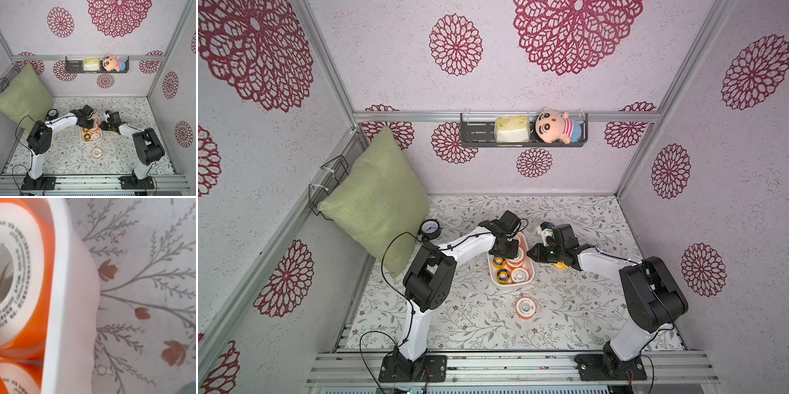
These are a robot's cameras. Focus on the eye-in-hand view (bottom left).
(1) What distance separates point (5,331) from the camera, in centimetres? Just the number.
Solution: 12
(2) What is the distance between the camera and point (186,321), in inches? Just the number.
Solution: 6
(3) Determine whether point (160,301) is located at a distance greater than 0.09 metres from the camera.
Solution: yes
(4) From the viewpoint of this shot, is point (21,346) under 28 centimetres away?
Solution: yes
